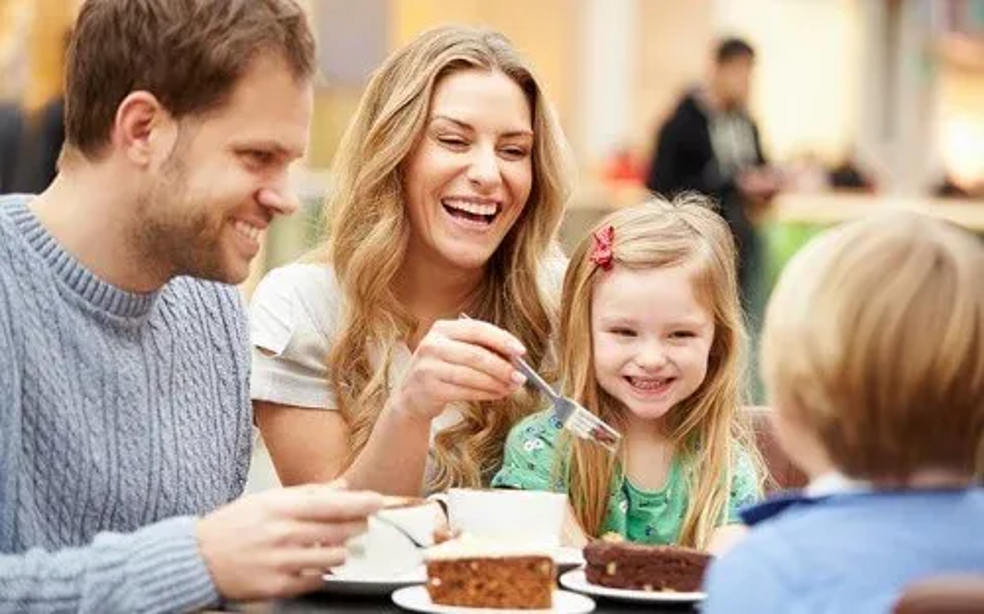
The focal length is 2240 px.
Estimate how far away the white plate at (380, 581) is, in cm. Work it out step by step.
Opposite edges: (323, 584), (425, 580)
Physical size ≈ 9.9 cm
Size in pixels = √((425 - 323)² + (584 - 580)²) = 102 px
Distance = focal length × physical size / size in pixels = 2240 × 9.9 / 102 = 217.4 cm
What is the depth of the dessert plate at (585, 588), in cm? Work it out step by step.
Opposite edges: (561, 574), (698, 602)
Physical size ≈ 13.4 cm
Size in pixels = √((698 - 561)² + (602 - 574)²) = 140 px
Distance = focal length × physical size / size in pixels = 2240 × 13.4 / 140 = 214.4 cm
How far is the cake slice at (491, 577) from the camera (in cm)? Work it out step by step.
Opposite edges: (426, 568), (556, 576)
Physical size ≈ 12.0 cm
Size in pixels = √((556 - 426)² + (576 - 568)²) = 130 px
Distance = focal length × physical size / size in pixels = 2240 × 12.0 / 130 = 206.8 cm
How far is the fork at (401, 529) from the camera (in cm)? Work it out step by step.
Opposite edges: (377, 514), (426, 548)
Physical size ≈ 5.8 cm
Size in pixels = √((426 - 377)² + (548 - 514)²) = 60 px
Distance = focal length × physical size / size in pixels = 2240 × 5.8 / 60 = 216.5 cm
